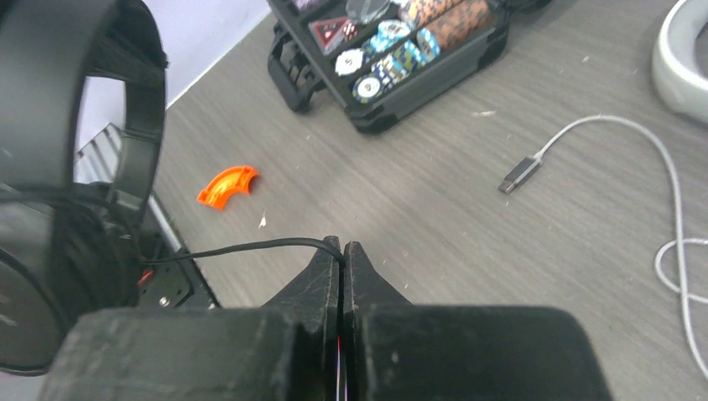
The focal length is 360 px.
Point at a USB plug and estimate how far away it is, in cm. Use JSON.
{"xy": [529, 164], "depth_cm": 35.9}
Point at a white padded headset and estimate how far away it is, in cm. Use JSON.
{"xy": [680, 79], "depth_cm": 30.9}
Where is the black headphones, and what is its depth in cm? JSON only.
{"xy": [69, 39], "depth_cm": 11.5}
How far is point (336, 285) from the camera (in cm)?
9.5
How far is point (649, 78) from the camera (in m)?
0.36
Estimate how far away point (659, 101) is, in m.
0.35
